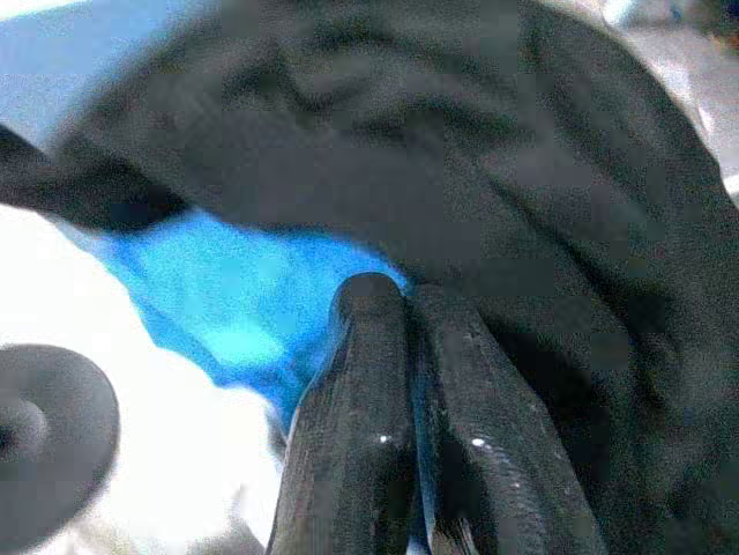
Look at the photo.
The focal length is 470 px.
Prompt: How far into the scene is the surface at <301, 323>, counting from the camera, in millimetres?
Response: 102 mm

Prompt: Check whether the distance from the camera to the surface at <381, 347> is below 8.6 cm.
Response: yes

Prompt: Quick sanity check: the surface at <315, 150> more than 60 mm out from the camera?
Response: yes

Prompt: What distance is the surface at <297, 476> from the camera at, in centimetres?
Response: 5.1 cm

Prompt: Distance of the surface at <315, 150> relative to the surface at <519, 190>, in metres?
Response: 0.050 m

